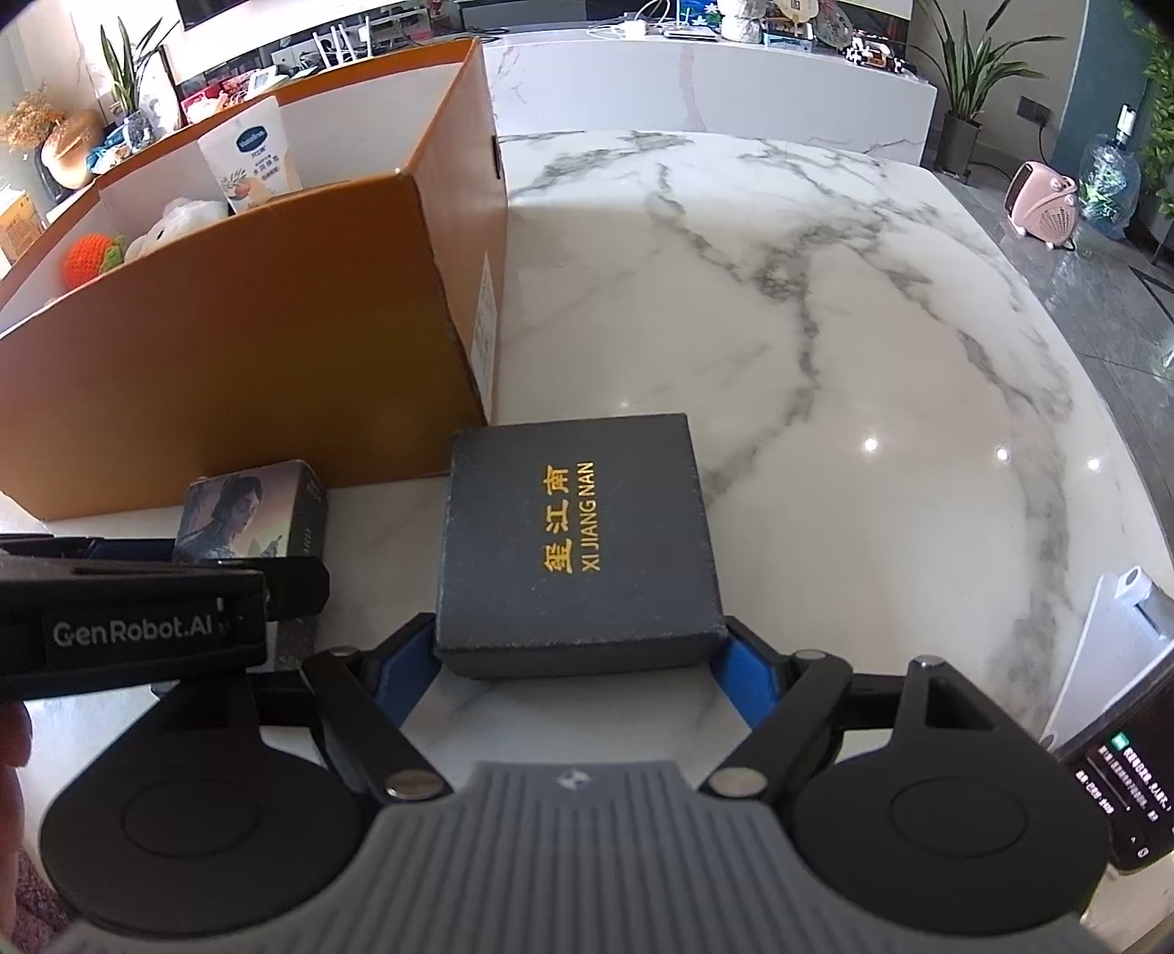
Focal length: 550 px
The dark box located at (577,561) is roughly 6.1 centimeters across.
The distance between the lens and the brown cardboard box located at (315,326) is 13.1 centimeters.
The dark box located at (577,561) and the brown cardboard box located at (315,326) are 9.4 centimeters apart.
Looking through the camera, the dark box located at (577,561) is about 11.9 centimeters away.
